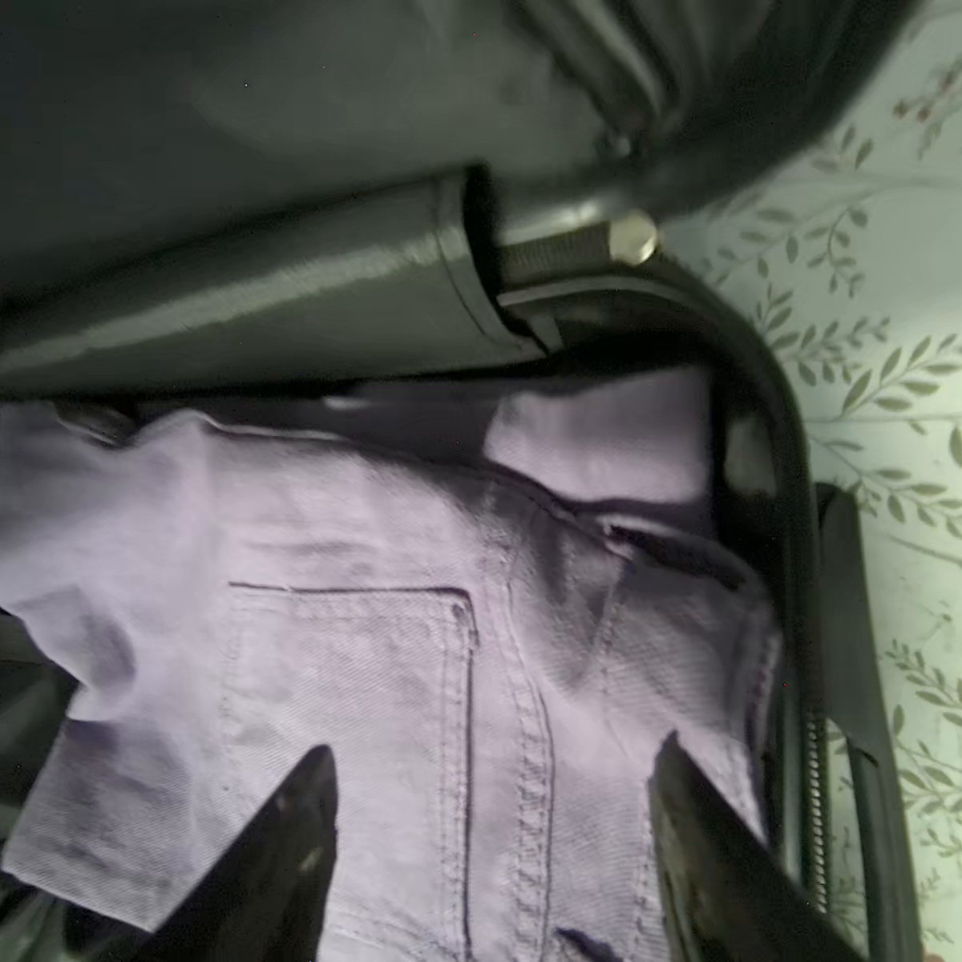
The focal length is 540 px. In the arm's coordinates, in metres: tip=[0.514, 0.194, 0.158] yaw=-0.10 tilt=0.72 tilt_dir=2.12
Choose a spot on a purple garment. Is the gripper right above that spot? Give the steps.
Purple garment: at (276, 592)
Spot straight below the gripper: (572, 704)
Gap right in the picture ~ -0.118 m
Gap up in the picture ~ 0.016 m
Picture right, in the arm's axes = (cos(yaw), sin(yaw)) = (cos(-0.10), sin(-0.10)) = (0.995, -0.100)
Picture up, in the arm's axes = (-sin(yaw), cos(yaw)) = (0.100, 0.995)
Move = gap right * picture right + gap up * picture up = -0.118 * (0.995, -0.100) + 0.016 * (0.100, 0.995) = (-0.116, 0.028) m
Goal = tip + move = (0.514, 0.194) + (-0.116, 0.028) = (0.398, 0.222) m
Distance to move = sqrt((-0.116)**2 + 0.028**2) = 0.119 m
Lined up (within 0.02 m)? 0.119 >= 0.02, so no
